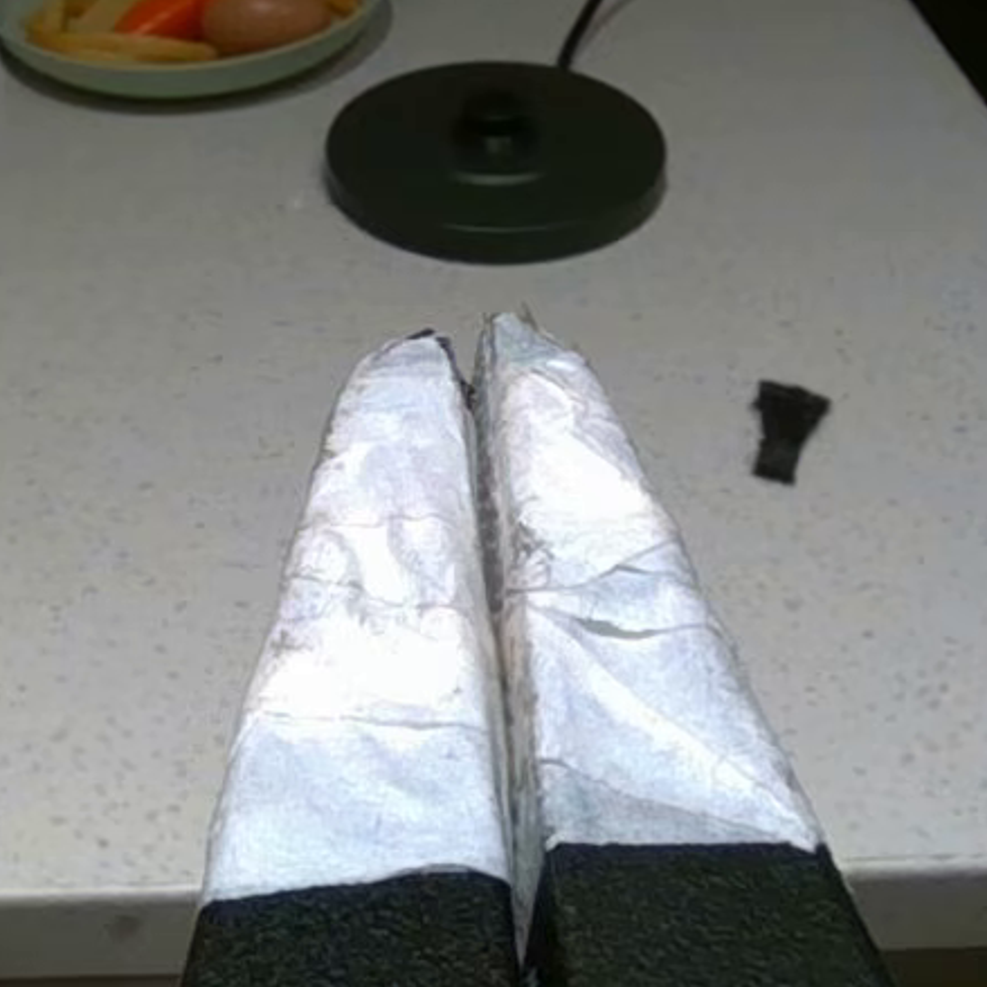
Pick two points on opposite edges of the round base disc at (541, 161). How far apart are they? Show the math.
Physical size: about 14.0 cm
Edges: (327, 161), (664, 161)
Size in pixels = 664 - 327 = 337 px
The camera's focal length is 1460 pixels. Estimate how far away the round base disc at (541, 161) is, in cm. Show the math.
Distance = focal length * physical size / size in pixels = 1460 * 14.0 / 337 = 60.7 cm
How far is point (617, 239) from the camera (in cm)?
58.7
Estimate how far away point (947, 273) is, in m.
0.561
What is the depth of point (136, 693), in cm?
42.3
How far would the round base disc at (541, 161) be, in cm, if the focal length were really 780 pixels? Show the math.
Distance = focal length * physical size / size in pixels = 780 * 14.0 / 337 = 32.4 cm
